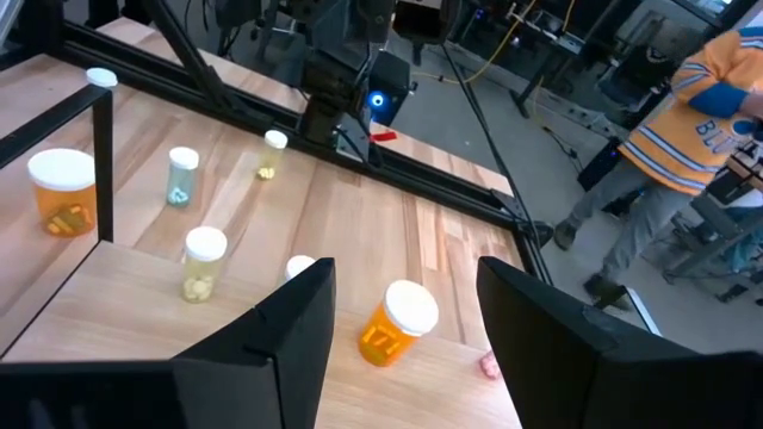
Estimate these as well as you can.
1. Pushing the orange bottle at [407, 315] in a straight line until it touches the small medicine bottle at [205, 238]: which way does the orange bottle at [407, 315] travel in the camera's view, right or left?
left
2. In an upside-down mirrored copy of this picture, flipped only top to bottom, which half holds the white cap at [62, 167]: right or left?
left
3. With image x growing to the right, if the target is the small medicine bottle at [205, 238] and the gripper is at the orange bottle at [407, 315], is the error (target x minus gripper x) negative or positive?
negative
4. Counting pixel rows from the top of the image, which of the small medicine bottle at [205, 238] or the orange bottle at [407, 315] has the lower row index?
the small medicine bottle
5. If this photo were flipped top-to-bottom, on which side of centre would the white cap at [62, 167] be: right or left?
left
